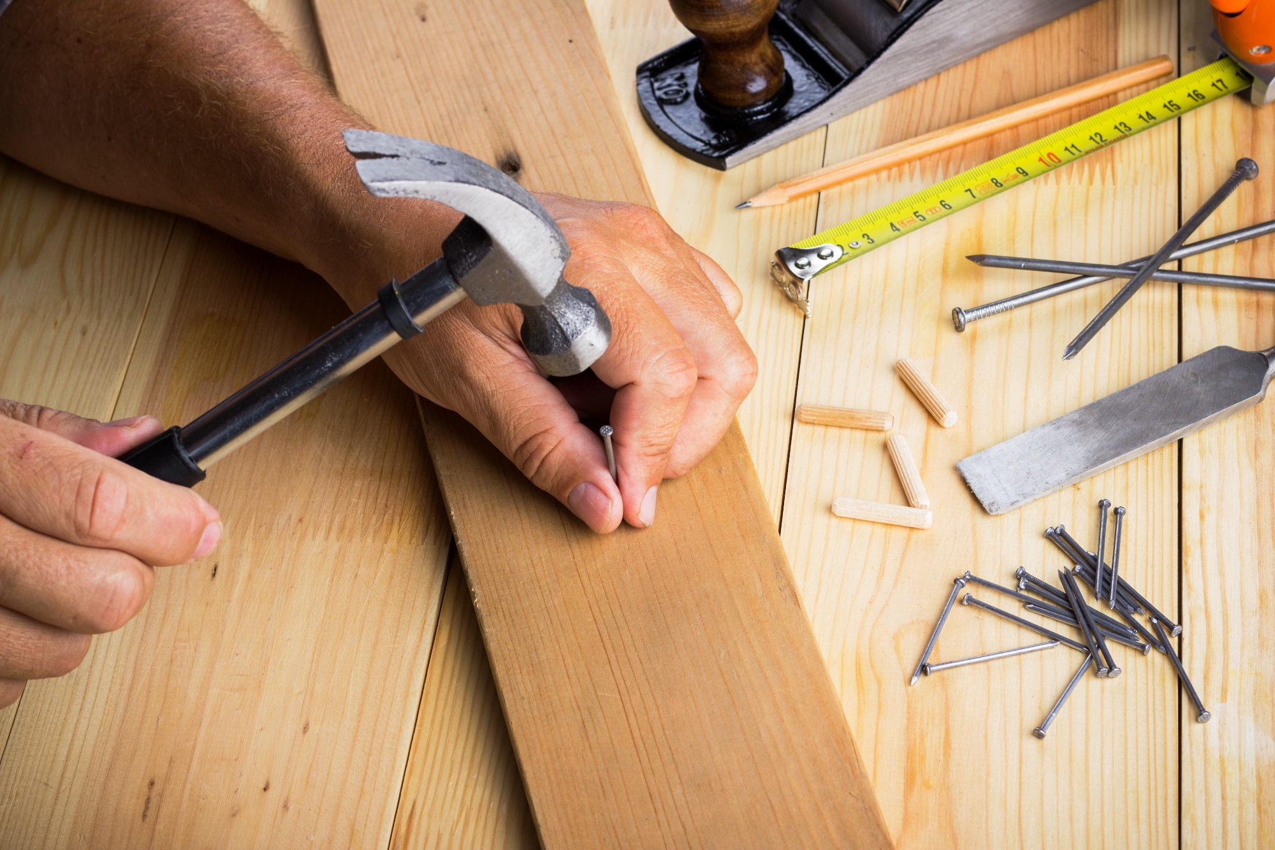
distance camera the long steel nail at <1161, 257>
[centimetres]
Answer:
44.7 cm.
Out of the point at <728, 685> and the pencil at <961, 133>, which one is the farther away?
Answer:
The pencil at <961, 133>.
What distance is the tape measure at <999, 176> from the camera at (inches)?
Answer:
18.6 in.
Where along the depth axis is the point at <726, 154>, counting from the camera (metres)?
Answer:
0.487 m.
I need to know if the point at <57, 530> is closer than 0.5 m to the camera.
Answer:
Yes.
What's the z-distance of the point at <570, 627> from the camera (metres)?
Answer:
0.371 m.
